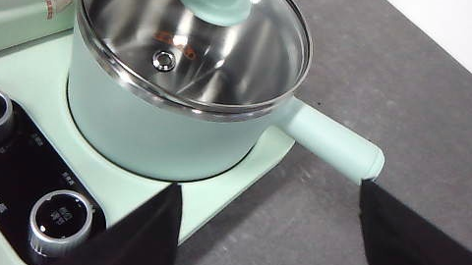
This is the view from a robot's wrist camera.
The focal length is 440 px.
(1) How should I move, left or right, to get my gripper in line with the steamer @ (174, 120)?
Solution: left
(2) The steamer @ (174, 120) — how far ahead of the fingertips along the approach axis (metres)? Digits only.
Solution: 0.131
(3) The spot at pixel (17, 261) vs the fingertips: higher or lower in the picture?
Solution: lower
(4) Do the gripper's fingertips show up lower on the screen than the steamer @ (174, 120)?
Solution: yes
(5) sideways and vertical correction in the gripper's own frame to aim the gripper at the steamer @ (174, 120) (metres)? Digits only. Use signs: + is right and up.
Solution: (-0.057, -0.038)
